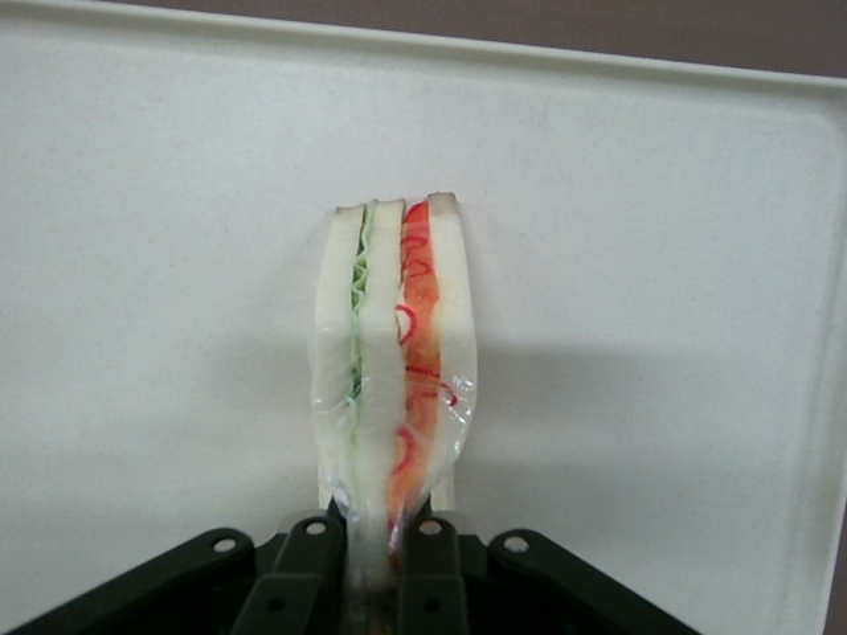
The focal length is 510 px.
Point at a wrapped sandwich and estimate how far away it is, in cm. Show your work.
Pixel: (397, 357)
Endpoints: (311, 414), (473, 414)
Span in pixels = 473 − 311 = 162 px
Real span ≈ 4.4 cm
Distance = focal length × real span / span in pixels = 510 × 4.4 / 162 = 13.9 cm
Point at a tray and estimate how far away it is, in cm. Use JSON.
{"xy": [661, 265], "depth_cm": 21.2}
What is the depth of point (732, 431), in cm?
22.5
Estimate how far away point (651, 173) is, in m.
0.207
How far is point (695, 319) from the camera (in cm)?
21.6
